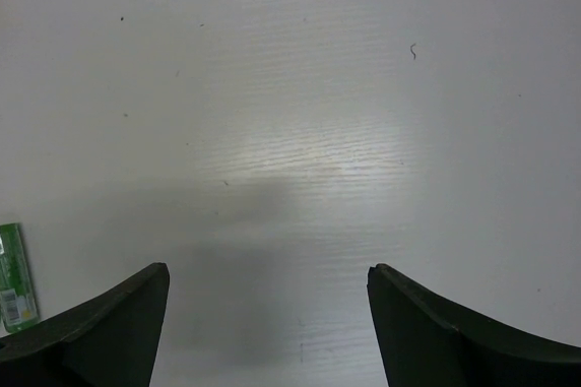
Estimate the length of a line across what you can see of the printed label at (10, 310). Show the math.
Real span ≈ 2.1 cm
Endpoints: (6, 290), (13, 324)
Apparent span = √((13 - 6)² + (324 - 290)²) = 35 px
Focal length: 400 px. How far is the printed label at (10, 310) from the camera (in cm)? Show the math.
Depth = focal length · real span / apparent span = 400 · 2.1 / 35 = 24.0 cm
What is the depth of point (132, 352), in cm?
11.1
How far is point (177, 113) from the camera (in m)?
0.25
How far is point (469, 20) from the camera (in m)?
0.25
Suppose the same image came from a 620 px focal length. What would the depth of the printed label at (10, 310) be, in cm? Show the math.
Depth = focal length · real span / apparent span = 620 · 2.1 / 35 = 37.2 cm
